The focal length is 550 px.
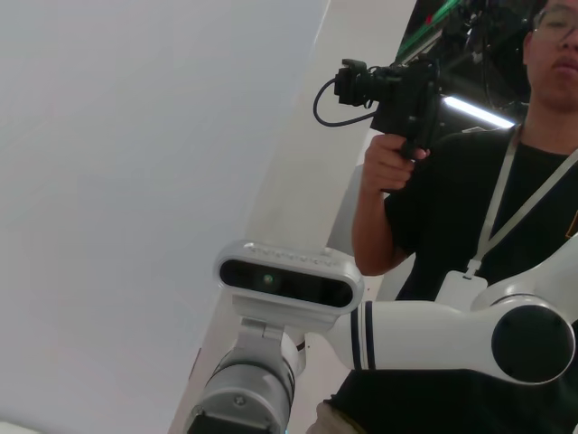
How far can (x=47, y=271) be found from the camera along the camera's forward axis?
0.635 meters

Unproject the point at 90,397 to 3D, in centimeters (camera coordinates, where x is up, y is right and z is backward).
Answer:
(-21.2, -22.9, -66.1)

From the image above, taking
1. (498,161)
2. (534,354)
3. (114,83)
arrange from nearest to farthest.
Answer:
1. (534,354)
2. (114,83)
3. (498,161)

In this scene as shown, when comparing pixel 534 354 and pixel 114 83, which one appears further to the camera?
pixel 114 83

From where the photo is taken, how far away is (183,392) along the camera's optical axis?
672 mm

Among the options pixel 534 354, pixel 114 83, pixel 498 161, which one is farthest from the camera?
pixel 498 161

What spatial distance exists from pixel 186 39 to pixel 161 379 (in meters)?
0.401

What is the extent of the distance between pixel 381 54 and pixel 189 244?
84.2cm

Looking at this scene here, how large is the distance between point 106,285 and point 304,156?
67.9 centimetres

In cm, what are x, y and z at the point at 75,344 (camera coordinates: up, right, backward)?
(-14.6, -24.2, -64.8)

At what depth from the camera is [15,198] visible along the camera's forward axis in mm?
623

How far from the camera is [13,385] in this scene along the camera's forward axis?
2.118 ft

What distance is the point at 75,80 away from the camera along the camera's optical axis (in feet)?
2.037

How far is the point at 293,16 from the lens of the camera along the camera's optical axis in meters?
0.635

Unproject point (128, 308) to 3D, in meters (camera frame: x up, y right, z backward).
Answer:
(-0.105, -0.181, -0.650)

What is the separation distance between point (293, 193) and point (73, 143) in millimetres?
669

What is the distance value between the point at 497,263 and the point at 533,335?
33.5cm

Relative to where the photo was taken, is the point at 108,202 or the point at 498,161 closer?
the point at 108,202

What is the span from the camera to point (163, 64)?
2.066 ft

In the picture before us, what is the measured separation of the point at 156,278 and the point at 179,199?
97mm

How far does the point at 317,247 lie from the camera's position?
1303mm

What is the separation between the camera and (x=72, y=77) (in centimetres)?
62.0

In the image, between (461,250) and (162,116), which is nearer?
(162,116)
